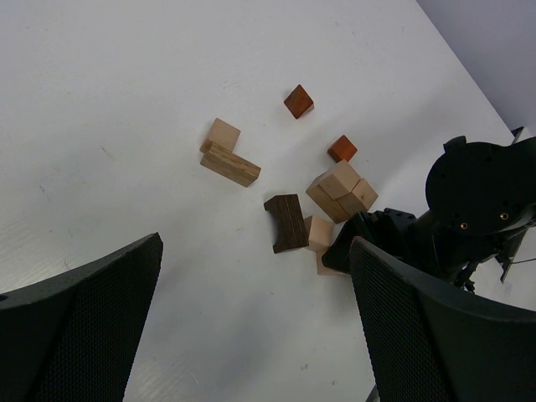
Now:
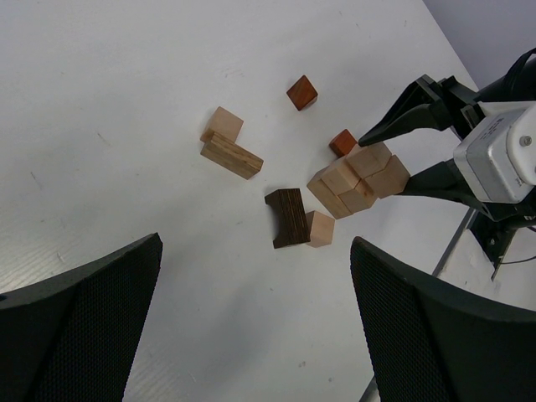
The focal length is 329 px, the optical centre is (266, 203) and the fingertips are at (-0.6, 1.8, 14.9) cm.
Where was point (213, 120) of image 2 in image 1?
[212, 131]
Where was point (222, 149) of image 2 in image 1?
[220, 159]
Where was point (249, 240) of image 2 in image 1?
[250, 246]
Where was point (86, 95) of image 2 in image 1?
[91, 112]
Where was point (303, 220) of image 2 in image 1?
[301, 225]
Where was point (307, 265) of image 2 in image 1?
[307, 269]
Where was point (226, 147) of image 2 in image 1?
[224, 157]
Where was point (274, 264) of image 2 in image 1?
[274, 268]
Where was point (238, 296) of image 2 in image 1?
[239, 301]
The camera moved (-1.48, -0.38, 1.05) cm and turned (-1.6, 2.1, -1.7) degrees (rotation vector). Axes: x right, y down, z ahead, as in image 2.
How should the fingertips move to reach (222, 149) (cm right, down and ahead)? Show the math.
Same point in image 1: (220, 159)
Lens distortion: small
Without the rotation = (220, 159) rotated by (1.6, -2.1, 1.7) degrees = (209, 148)
Shift in x = 209 - 222 = -13 px
Pixels from centre = 209 - 266 = -57 px
Depth = (focal length * move right - pixels from centre * move ahead) / shift = (329 * (-1.48) - (-57) * 1.05) / (-13) = (-486.92 - (-59.85)) / (-13) = -427.07 / (-13) = 32.9 cm
Right of the camera = (x - centre x) * depth / focal length = (222 - 266) * 32.9 / 329 = -4.4 cm
Down from the camera = (y - centre y) * depth / focal length = (149 - 203) * 32.9 / 329 = -5.4 cm
From the fingertips = (right, down, depth) - fingertips = (-4.4, -5.4, 32.9) - (-0.6, 1.8, 14.9) = (-3.8, -7.2, 18.0) cm
Would closing now pinch that exact spot? no
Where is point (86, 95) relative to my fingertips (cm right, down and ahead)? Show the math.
Same point in image 1: (91, 112)
Lens distortion: small
Without the rotation = (91, 112) rotated by (1.6, -2.1, 1.7) degrees = (77, 95)
Shift in x = 77 - 86 = -9 px, too small to triangulate
Estimated depth ~ 30.1 cm
Right of the camera ~ -16.7 cm
Down from the camera ~ -10.0 cm
From the fingertips = (right, down, depth) - fingertips = (-16.7, -10.0, 30.1) - (-0.6, 1.8, 14.9) = (-16.1, -11.8, 15.2) cm
Would closing now pinch that exact spot? no
